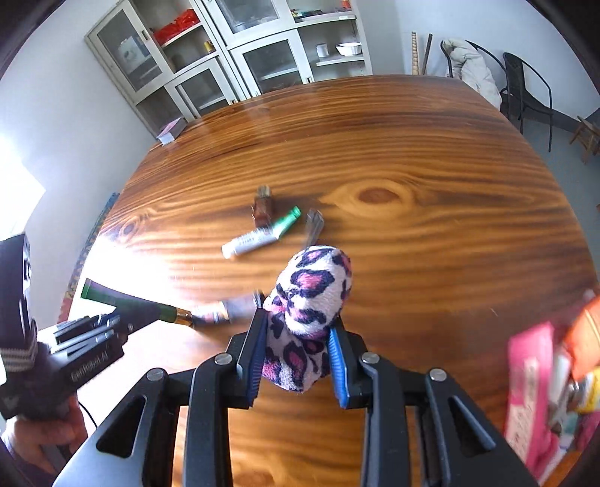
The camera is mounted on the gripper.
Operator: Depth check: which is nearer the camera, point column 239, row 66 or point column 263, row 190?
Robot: point column 263, row 190
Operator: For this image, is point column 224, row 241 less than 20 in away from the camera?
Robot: yep
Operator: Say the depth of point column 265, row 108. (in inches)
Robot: 17.9 in
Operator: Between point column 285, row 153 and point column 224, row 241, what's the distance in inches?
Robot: 6.5 in
